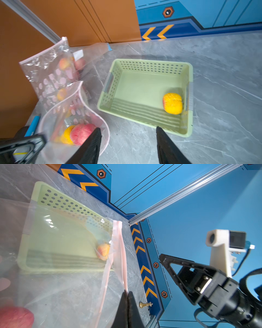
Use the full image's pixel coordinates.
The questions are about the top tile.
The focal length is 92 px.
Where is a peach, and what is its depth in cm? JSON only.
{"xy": [172, 103], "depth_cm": 29.4}
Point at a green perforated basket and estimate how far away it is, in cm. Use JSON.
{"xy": [189, 73], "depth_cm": 28.6}
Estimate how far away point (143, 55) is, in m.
0.471
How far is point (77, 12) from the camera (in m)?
0.473
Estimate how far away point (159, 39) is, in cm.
49.3
